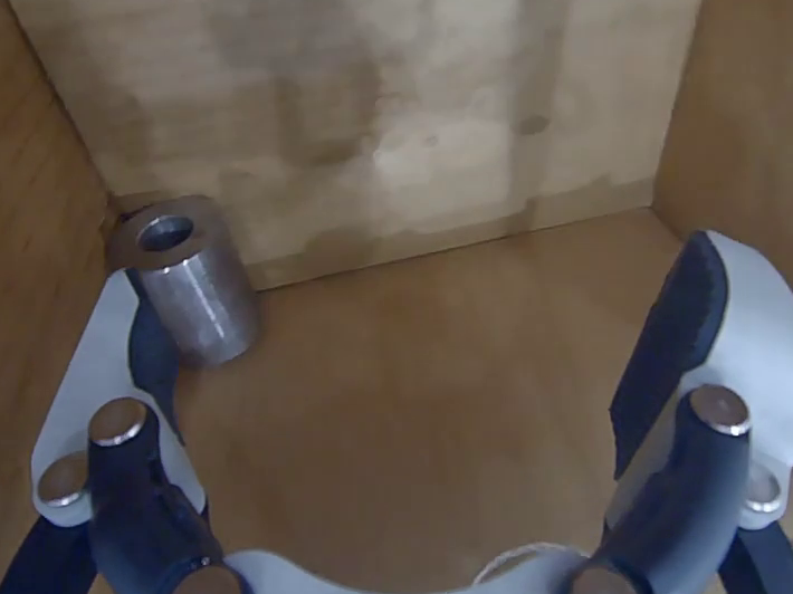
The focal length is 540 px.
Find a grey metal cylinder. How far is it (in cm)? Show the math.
Location: (181, 251)
Opposite edges: (142, 210), (250, 345)
Size in pixels = √((250 − 142)² + (345 − 210)²) = 173 px
Actual size ≈ 6.2 cm
Depth = focal length × actual size / size in pixels = 540 × 6.2 / 173 = 19.4 cm
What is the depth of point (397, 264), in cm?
24.1
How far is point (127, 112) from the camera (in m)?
0.177
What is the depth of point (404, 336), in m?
0.212
